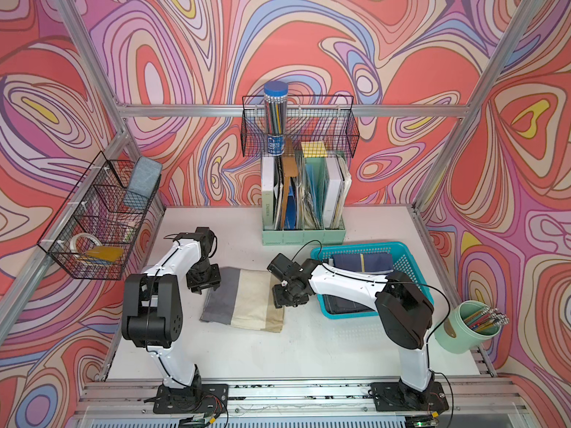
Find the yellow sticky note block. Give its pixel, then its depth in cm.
(310, 148), 93.1 cm
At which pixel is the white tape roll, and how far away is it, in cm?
(73, 249), 66.4 cm
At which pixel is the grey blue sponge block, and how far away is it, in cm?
(146, 172), 82.2 cm
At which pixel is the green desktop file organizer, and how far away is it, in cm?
(303, 200), 94.8 cm
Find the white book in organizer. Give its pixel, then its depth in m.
(335, 177), 0.953 m
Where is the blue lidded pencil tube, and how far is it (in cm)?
(276, 92), 73.3 cm
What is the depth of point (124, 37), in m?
0.763
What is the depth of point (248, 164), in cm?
110.4
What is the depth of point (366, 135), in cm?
101.8
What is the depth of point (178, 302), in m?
0.524
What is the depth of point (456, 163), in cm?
101.7
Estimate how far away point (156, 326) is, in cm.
48.7
